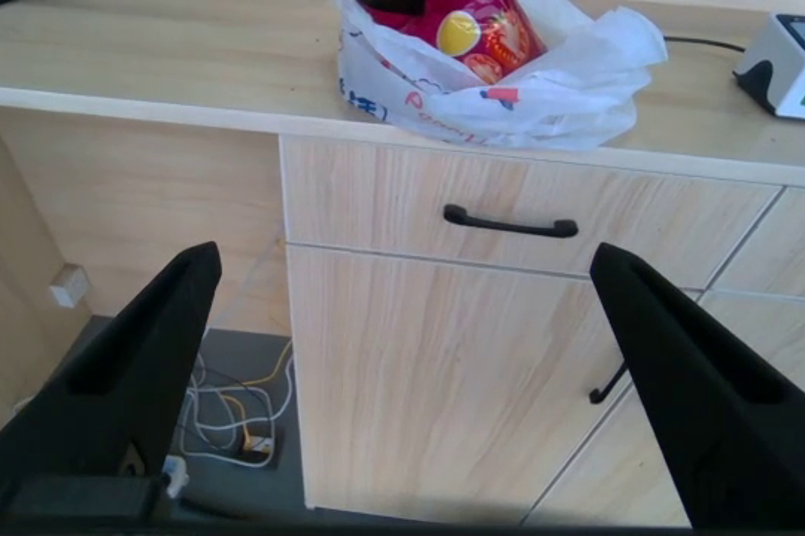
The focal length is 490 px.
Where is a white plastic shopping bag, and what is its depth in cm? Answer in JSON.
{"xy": [558, 106], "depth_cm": 37.7}
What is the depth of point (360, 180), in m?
0.474
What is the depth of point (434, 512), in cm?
102.4
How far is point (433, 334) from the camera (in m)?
0.621
